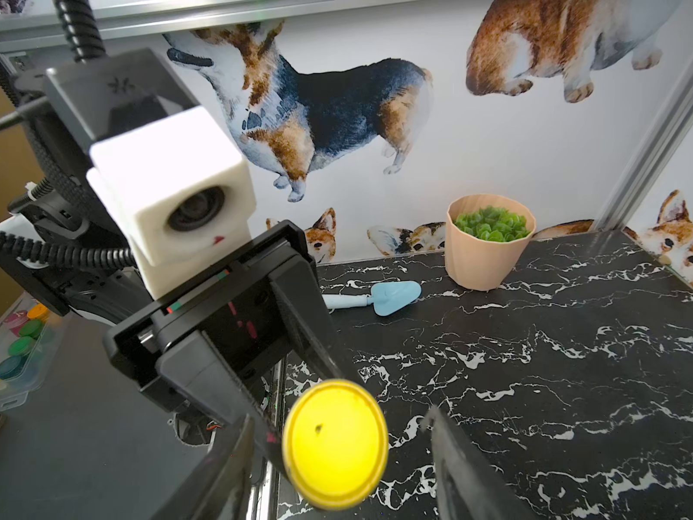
**Which has more distance from the camera: the lid at <335, 443> or the spot at pixel <585, 326>?**
The spot at pixel <585, 326>, I'd say.

**The spot at pixel <361, 44> is how far from the camera? I need it in inches.**
16.8 inches.

**What's the depth to the spot at pixel <454, 401>? I need it in inches.**
15.8 inches or so.

**Say which is more distant from the camera: the spot at pixel <490, 365> or the spot at pixel <550, 287>.**
The spot at pixel <550, 287> is farther.

**From the camera's point of view, is the spot at pixel <688, 274> or the spot at pixel <25, 394> farther away?**
The spot at pixel <688, 274>.

**Can you measure the spot at pixel <25, 394> to the lid at <335, 443>? I need it in inches.**
25.4 inches

